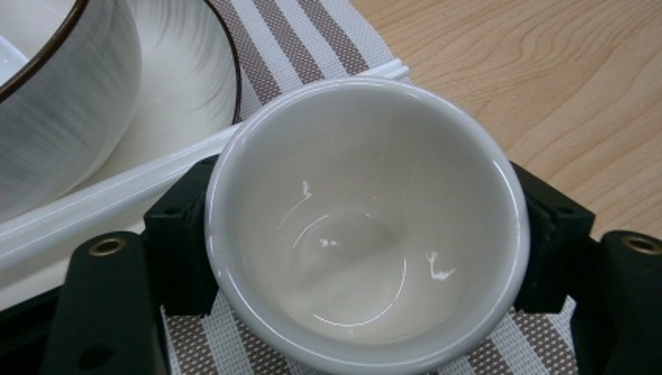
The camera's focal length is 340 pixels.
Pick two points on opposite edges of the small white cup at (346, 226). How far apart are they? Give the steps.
True size ≈ 7.3 cm
Edge pixels: (206, 226), (528, 226)
Apparent size = 528 - 206 = 322 px
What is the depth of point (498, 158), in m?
0.082
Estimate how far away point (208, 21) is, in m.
0.146
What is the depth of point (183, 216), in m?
0.073
